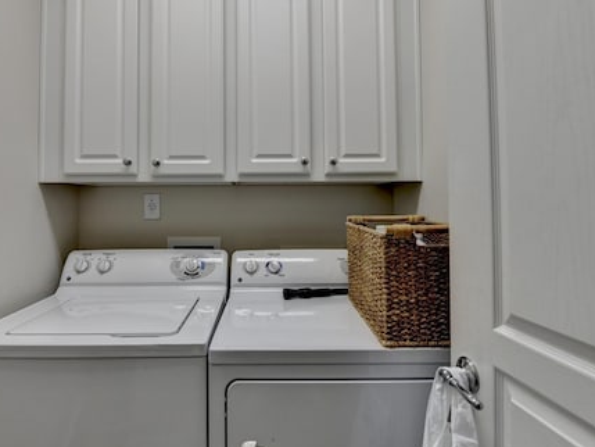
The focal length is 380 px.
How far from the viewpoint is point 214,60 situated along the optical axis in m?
1.54

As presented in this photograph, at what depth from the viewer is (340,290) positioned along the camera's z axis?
1.59m

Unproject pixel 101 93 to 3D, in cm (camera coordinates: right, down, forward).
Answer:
(-82, -54, 151)

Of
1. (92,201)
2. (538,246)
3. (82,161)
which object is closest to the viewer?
(538,246)

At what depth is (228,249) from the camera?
6.26 ft

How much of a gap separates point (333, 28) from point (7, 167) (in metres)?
1.36

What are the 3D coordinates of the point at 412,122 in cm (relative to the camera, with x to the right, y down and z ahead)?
(48, -43, 160)

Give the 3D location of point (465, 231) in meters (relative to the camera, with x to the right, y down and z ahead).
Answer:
(0.34, 0.01, 0.80)

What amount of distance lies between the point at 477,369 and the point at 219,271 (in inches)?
43.5

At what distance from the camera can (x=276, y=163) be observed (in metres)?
1.58

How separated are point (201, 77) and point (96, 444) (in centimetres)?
130

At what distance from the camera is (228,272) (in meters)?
1.71

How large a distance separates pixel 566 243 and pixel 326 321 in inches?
31.8

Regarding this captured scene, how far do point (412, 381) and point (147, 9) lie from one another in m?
1.67

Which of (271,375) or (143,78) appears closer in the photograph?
(271,375)

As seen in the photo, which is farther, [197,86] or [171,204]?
[171,204]

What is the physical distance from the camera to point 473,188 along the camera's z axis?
29.7 inches

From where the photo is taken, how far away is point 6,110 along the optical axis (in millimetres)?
1275

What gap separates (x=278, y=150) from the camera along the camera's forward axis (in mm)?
1579

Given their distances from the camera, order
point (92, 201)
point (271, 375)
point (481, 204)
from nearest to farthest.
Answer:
1. point (481, 204)
2. point (271, 375)
3. point (92, 201)

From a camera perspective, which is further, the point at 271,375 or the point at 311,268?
the point at 311,268

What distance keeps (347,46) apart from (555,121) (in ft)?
3.92

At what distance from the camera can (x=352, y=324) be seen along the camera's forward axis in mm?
1215
